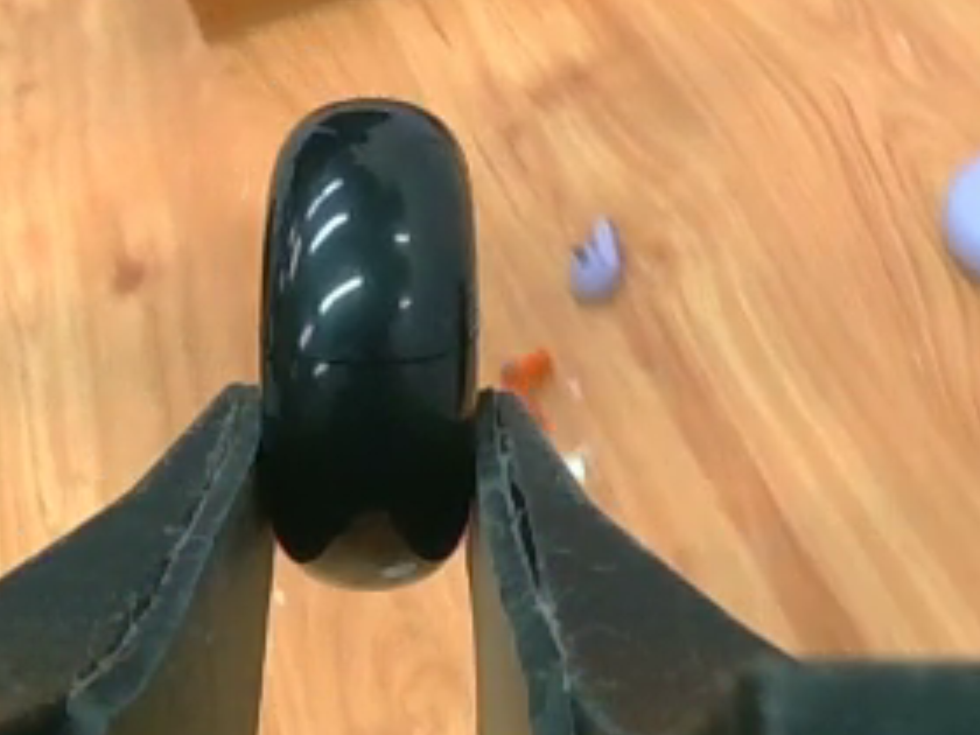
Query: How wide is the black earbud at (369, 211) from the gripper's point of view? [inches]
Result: 0.7 inches.
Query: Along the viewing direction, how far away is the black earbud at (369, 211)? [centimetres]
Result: 12.5 centimetres.
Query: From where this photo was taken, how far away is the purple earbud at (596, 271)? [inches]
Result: 16.3 inches.
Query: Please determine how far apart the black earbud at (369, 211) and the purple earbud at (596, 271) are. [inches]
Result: 11.6 inches.
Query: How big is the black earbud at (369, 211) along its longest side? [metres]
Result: 0.045 metres.
